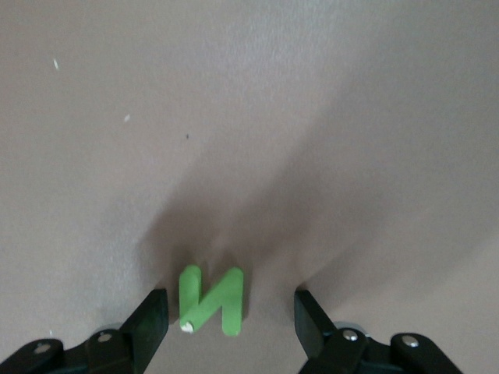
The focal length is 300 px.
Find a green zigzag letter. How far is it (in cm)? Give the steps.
Position in the image: (226, 295)
Opposite edges: (179, 299), (242, 301)
Span in pixels = √((242 - 179)² + (301 - 299)²) = 63 px
Actual span ≈ 2.9 cm
Depth = focal length × actual span / span in pixels = 300 × 2.9 / 63 = 13.8 cm
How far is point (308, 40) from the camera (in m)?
0.127
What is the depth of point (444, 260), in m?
0.141
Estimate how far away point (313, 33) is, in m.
0.126
